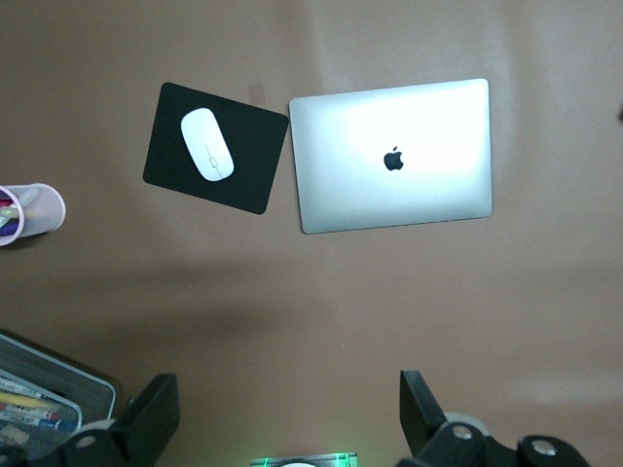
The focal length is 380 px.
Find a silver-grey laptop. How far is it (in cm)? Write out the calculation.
Location: (399, 156)
Edge pixels: (296, 166), (490, 147)
Size in pixels = sqrt((490 - 296)^2 + (166 - 147)^2) = 195 px
True size ≈ 30.2 cm
Depth = focal length * true size / size in pixels = 380 * 30.2 / 195 = 58.9 cm
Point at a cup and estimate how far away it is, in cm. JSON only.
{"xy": [35, 211], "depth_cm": 57.5}
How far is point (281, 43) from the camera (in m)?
0.570
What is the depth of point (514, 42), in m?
0.558
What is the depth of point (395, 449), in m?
0.677
